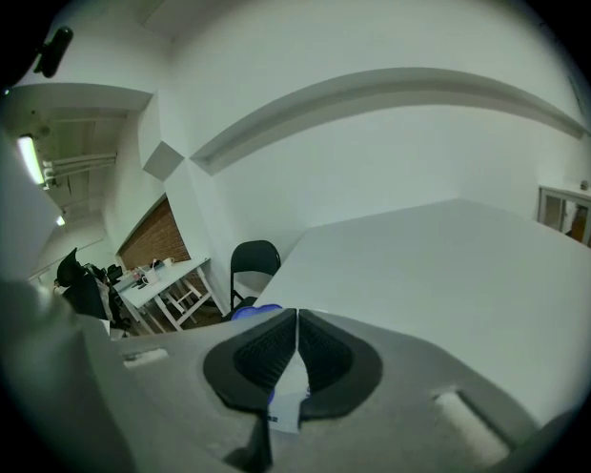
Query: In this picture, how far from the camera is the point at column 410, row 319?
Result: The range from the camera to the point at column 410, row 319 is 17.0 centimeters.
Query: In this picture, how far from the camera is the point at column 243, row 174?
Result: The range from the camera to the point at column 243, row 174 is 87.1 centimeters.
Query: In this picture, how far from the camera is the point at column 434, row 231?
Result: The range from the camera to the point at column 434, row 231 is 36.8 centimeters.
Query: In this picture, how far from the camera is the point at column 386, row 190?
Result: The range from the camera to the point at column 386, row 190 is 66.8 centimeters.
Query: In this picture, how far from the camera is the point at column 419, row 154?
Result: The range from the camera to the point at column 419, row 154 is 53.8 centimeters.
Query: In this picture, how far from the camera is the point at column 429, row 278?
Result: The range from the camera to the point at column 429, row 278 is 22.2 centimeters.
